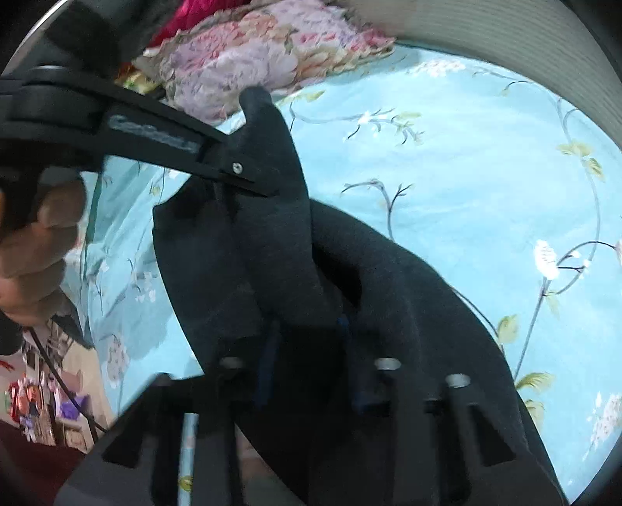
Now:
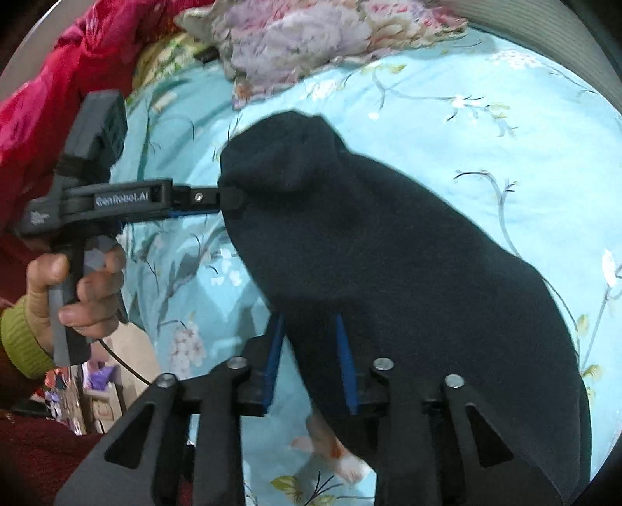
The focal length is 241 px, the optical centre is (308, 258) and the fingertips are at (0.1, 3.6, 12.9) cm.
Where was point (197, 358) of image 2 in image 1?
[123, 365]
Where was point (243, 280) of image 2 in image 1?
[158, 297]
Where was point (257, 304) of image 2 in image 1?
[170, 318]
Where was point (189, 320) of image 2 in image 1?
[119, 332]
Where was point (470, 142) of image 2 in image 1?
[368, 155]
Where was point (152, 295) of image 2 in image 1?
[98, 313]
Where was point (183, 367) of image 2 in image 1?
[114, 374]
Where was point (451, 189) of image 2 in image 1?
[336, 203]
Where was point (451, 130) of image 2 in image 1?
[349, 146]
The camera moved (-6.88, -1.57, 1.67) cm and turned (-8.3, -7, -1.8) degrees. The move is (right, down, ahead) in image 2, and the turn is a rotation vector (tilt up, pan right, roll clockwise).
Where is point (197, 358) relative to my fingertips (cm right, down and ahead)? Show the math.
Match in image 1: (123, 365)
Lens distortion: too large to triangulate
Depth ≈ 20.3 cm
Right of the camera ≈ -10.9 cm
Down from the camera ≈ 9.8 cm
From the fingertips = (right, down, depth) - fingertips = (-10.9, 9.8, 20.3) - (0.1, 3.6, 12.9) = (-11.0, 6.2, 7.4) cm
Would closing now pinch that exact spot? no
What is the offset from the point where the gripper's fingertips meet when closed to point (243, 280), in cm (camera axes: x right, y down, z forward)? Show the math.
Match in image 1: (158, 297)
Lens distortion: too large to triangulate
Depth ≈ 21.1 cm
Right of the camera = (x - centre x) * depth / focal length = (243 - 308) * 21.1 / 241 = -5.7 cm
Down from the camera = (y - centre y) * depth / focal length = (280 - 258) * 21.1 / 241 = 1.9 cm
From the fingertips = (right, down, depth) - fingertips = (-5.7, 1.9, 21.1) - (0.1, 3.6, 12.9) = (-5.8, -1.7, 8.2) cm
Would closing now pinch that exact spot? no
